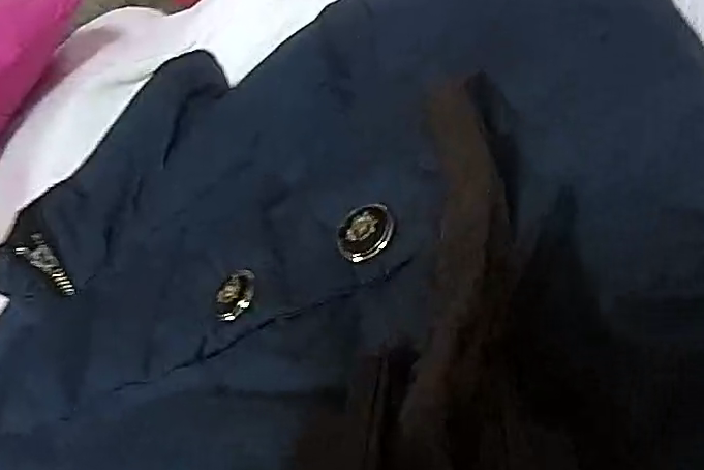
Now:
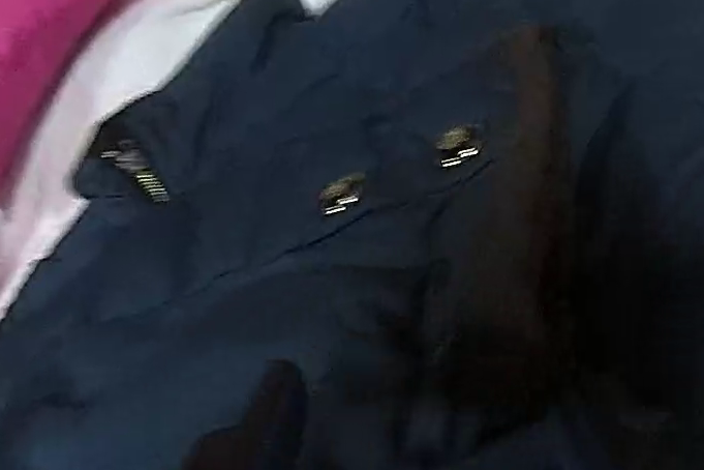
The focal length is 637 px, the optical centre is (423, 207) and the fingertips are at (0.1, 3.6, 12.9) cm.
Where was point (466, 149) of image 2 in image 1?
[379, 238]
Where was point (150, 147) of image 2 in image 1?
[59, 242]
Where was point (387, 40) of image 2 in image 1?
[299, 115]
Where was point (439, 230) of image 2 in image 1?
[360, 340]
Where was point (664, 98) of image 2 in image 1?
[626, 176]
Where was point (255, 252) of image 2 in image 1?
[152, 363]
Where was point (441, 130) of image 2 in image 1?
[347, 215]
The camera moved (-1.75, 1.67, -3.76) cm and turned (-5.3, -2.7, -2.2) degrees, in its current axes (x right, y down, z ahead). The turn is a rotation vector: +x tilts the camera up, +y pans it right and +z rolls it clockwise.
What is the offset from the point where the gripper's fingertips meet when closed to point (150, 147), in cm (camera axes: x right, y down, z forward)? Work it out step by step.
Same point in image 1: (59, 242)
Lens distortion: too large to triangulate
Estimated depth: about 33.0 cm
Right of the camera: about -15.2 cm
Down from the camera: about -3.3 cm
Offset = (right, down, depth) - fingertips = (-15.2, -3.3, 33.0) - (0.1, 3.6, 12.9) = (-15.3, -6.9, 20.1) cm
Between the fingers? no
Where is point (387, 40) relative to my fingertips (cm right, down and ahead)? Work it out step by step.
Same point in image 1: (299, 115)
Lens distortion: small
Without the rotation = (299, 115) rotated by (5.3, 2.7, 2.2) degrees = (333, 51)
Shift in x = 333 - 387 = -54 px
Pixels from centre = 333 - 423 = -90 px
Depth = (focal length * move right - pixels from centre * move ahead) / shift = (637 * (-1.75) - (-90) * (-3.76)) / (-54) = (-1114.75 - 338.4) / (-54) = -1453.15 / (-54) = 26.9 cm
Right of the camera: about -1.6 cm
Down from the camera: about -7.2 cm
Offset = (right, down, depth) - fingertips = (-1.6, -7.2, 26.9) - (0.1, 3.6, 12.9) = (-1.7, -10.8, 14.0) cm
Between the fingers? no
